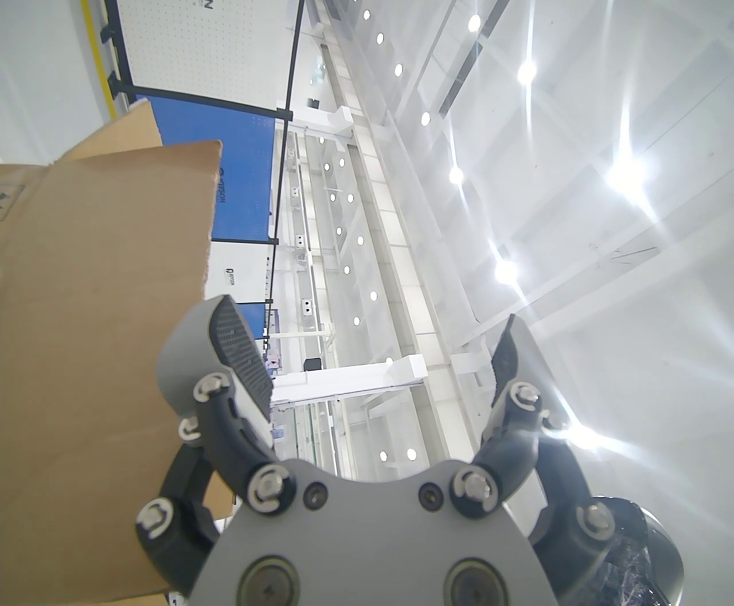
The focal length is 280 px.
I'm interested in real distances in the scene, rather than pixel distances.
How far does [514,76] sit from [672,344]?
4923mm

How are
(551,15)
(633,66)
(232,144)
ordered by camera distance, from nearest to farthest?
1. (232,144)
2. (633,66)
3. (551,15)

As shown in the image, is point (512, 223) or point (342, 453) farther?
point (342, 453)

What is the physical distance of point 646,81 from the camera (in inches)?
116.84

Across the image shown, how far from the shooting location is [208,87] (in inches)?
67.93

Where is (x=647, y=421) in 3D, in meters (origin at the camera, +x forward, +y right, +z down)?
(3.258, 3.499, 1.542)

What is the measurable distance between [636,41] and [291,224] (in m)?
8.247

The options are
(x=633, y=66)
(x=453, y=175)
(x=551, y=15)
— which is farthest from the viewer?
(x=453, y=175)

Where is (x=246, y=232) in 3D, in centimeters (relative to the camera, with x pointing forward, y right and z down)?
(285.1, -135.4, -73.6)

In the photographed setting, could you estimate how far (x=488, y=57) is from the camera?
5.037 m

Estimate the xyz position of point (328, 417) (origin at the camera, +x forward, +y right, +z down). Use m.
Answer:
(7.553, -1.300, 3.204)

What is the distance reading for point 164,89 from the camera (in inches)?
65.67

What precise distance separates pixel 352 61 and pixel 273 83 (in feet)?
30.883

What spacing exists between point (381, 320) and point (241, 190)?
5.549 meters

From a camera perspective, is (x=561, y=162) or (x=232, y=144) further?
(x=561, y=162)

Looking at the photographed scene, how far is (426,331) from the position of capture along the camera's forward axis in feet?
22.301

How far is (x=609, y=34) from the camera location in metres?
3.188

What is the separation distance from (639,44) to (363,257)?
6.749 metres

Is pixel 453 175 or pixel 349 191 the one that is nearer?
pixel 453 175

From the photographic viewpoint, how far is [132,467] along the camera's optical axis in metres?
0.092

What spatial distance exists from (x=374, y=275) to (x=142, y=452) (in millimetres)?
7734

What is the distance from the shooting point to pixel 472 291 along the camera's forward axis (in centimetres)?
606.7

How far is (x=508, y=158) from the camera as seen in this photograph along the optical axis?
16.197ft
